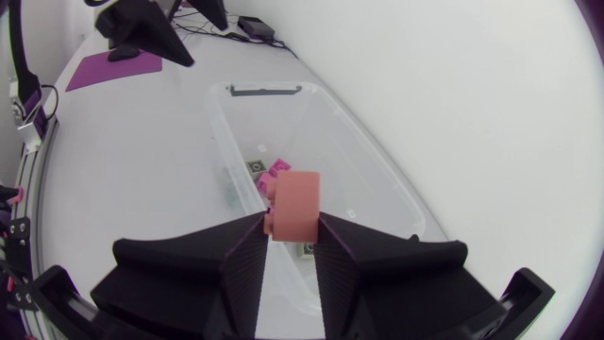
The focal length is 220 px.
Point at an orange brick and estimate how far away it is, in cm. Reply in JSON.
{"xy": [294, 200], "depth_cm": 9.4}
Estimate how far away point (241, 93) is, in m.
0.28
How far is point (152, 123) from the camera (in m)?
0.39
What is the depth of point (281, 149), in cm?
41.7
